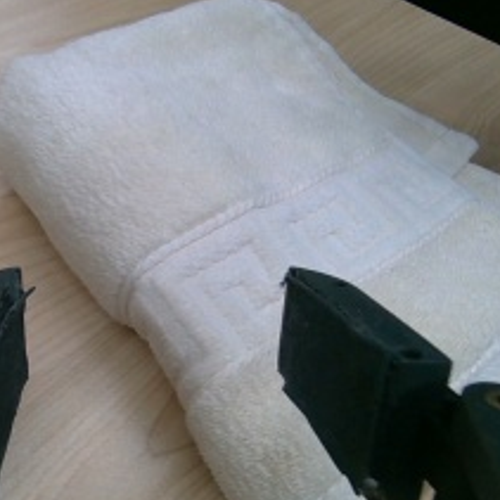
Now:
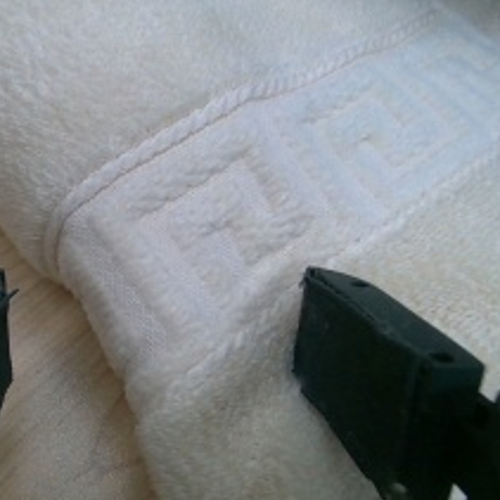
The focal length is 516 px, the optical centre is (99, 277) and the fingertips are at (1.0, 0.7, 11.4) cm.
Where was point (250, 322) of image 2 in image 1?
[257, 344]
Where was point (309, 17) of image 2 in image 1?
[295, 147]
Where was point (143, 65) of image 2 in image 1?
[185, 184]
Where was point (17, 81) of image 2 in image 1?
[104, 193]
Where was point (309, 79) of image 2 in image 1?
[293, 193]
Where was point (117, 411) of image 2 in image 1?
[164, 414]
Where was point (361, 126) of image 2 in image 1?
[328, 225]
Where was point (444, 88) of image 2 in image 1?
[388, 198]
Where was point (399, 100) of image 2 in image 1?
[355, 207]
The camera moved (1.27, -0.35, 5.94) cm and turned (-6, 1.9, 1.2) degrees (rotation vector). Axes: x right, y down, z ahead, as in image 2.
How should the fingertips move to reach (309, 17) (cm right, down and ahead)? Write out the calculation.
Same point in image 1: (295, 147)
Lens distortion: small
With the camera's turn undone = (295, 147) rotated by (6, -1.9, -1.2) degrees = (278, 86)
Parallax in y = 86 - 17 = 69 px
Pixels from centre = 86 - 277 = -191 px
Depth = (focal length * move down - pixels from centre * move ahead) / parallax = (516 * (-0.35) - (-191) * 5.94) / 69 = (-180.6 - (-1134.54)) / 69 = 953.94 / 69 = 13.8 cm
Right of the camera = (x - centre x) * depth / focal length = (309 - 99) * 13.8 / 516 = 5.6 cm
Down from the camera = (y - centre y) * depth / focal length = (17 - 277) * 13.8 / 516 = -7.0 cm
Offset = (right, down, depth) - fingertips = (5.6, -7.0, 13.8) - (1.0, 0.7, 11.4) = (4.6, -7.7, 2.4) cm
Between the fingers? no
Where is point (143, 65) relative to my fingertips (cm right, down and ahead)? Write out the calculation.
Same point in image 1: (185, 184)
Lens distortion: small
With the camera's turn undone = (185, 184) rotated by (6, -1.9, -1.2) degrees = (167, 126)
Parallax in y = 126 - 65 = 61 px
Pixels from centre = 126 - 277 = -151 px
Depth = (focal length * move down - pixels from centre * move ahead) / parallax = (516 * (-0.35) - (-151) * 5.94) / 61 = (-180.6 - (-896.94)) / 61 = 716.34 / 61 = 11.7 cm
Right of the camera = (x - centre x) * depth / focal length = (143 - 99) * 11.7 / 516 = 1.0 cm
Down from the camera = (y - centre y) * depth / focal length = (65 - 277) * 11.7 / 516 = -4.8 cm
Offset = (right, down, depth) - fingertips = (1.0, -4.8, 11.7) - (1.0, 0.7, 11.4) = (0.0, -5.5, 0.3) cm
Between the fingers? no
